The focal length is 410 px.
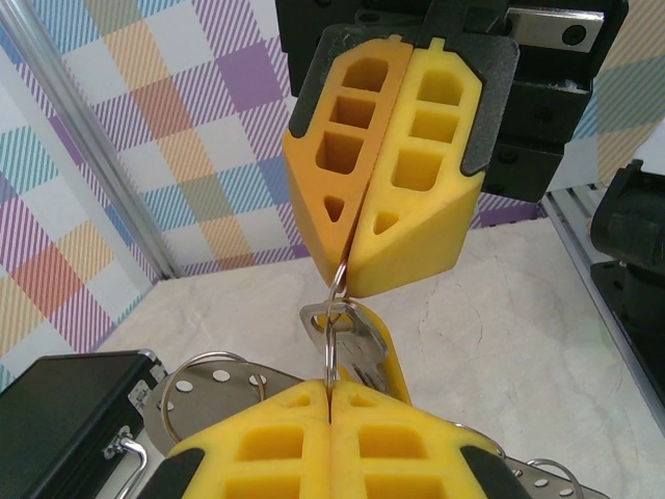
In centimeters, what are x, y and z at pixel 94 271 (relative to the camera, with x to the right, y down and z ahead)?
(-42.1, 3.8, 73.4)

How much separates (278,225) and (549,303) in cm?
49.2

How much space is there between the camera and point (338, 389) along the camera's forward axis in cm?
8.4

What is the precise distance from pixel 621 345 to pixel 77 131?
0.86 m

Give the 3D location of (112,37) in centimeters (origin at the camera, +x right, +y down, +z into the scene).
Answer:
(-35.0, -34.8, 66.1)

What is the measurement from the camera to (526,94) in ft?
0.42

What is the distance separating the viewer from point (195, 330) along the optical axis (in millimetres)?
621

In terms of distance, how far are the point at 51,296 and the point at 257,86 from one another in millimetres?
474

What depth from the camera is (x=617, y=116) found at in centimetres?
57.0

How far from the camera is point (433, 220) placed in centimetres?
9.2

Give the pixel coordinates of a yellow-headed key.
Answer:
[395, 359]

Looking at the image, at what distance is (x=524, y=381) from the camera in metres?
0.37

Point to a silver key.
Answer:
(353, 331)

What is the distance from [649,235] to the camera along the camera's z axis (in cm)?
29.6

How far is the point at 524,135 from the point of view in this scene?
0.454 feet

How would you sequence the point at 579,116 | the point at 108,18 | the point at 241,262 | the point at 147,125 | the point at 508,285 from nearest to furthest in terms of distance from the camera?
the point at 579,116
the point at 508,285
the point at 108,18
the point at 147,125
the point at 241,262

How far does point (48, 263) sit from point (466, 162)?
0.74 meters

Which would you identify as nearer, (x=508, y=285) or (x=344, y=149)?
(x=344, y=149)

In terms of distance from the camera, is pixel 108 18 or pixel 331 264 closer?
pixel 331 264
